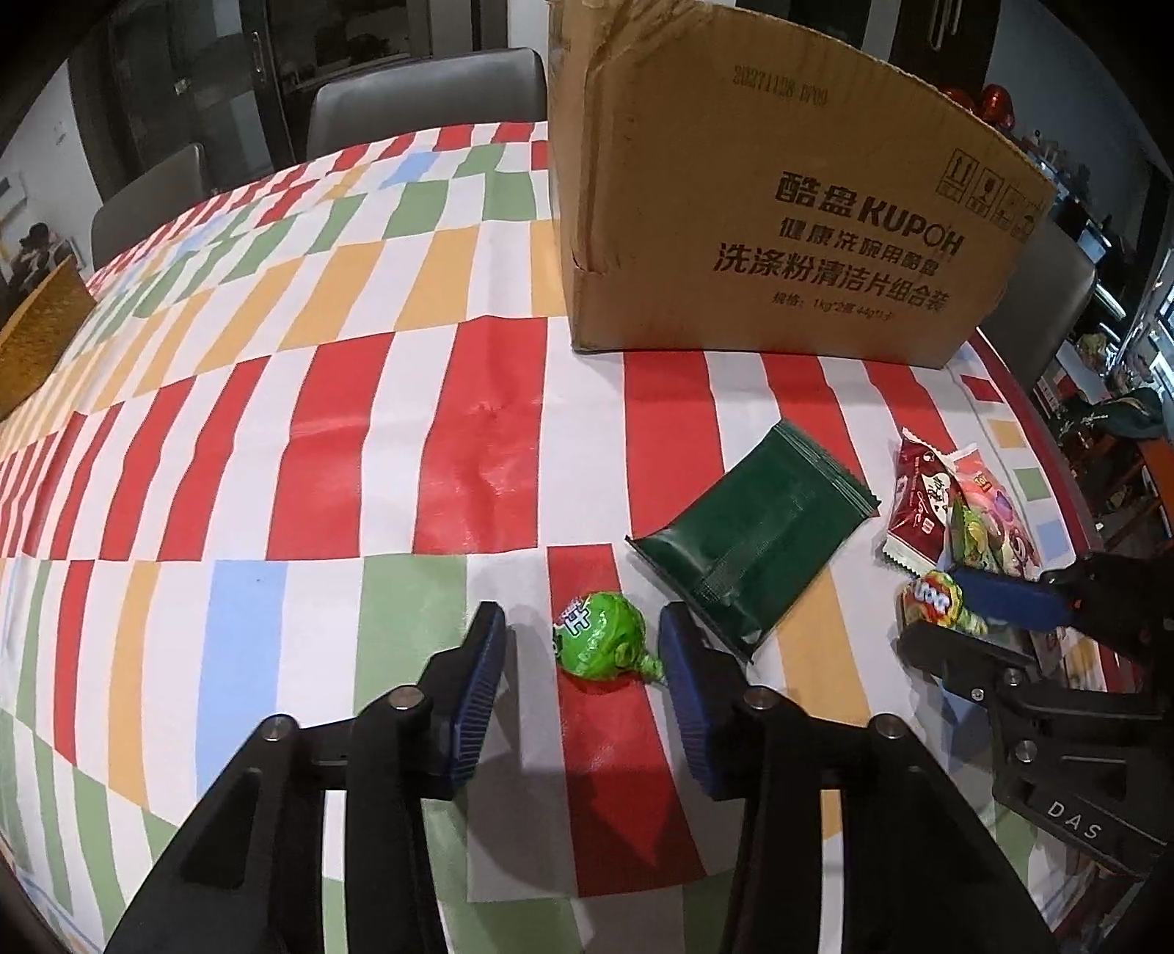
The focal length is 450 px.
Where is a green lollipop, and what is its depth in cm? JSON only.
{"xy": [600, 644], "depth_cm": 10.5}
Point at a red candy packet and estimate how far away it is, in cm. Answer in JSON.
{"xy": [921, 507], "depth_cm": 13.4}
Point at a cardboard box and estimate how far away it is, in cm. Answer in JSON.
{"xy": [778, 213], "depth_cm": 12.2}
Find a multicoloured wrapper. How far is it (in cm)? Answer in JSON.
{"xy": [936, 602], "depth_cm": 11.3}
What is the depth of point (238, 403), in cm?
17.0
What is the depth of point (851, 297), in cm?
15.6
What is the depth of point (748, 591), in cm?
12.5
